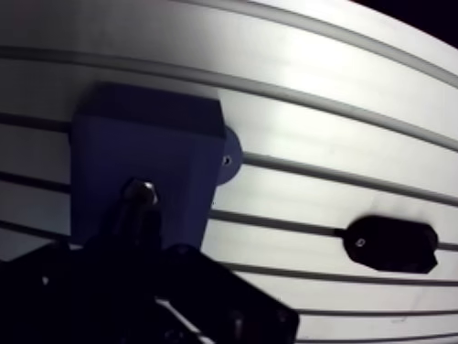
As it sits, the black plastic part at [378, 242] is 1.6 in tall.
